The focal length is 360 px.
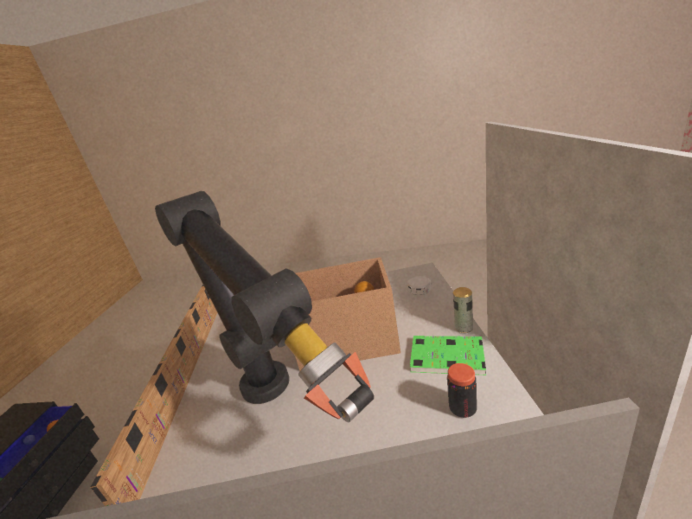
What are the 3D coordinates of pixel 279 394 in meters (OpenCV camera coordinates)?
(-0.180, 0.365, 0.973)

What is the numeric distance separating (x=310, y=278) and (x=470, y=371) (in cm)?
55.1

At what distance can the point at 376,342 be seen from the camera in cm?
102.1

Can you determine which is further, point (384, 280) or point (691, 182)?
point (384, 280)

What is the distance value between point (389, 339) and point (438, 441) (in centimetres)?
49.6

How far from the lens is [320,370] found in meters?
0.617

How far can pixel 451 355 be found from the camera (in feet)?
3.185

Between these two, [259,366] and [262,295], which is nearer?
[262,295]

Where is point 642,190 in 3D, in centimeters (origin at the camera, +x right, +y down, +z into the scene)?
(58.0, -13.5, 70.2)

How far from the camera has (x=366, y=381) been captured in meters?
0.650

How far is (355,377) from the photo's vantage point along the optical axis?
0.649 meters

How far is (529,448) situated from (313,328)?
589 millimetres

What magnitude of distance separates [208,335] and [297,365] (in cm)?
42.9

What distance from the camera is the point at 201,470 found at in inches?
32.04

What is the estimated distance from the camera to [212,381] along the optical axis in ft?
3.532

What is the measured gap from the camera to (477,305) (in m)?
2.733

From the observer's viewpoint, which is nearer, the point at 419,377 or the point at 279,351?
the point at 419,377
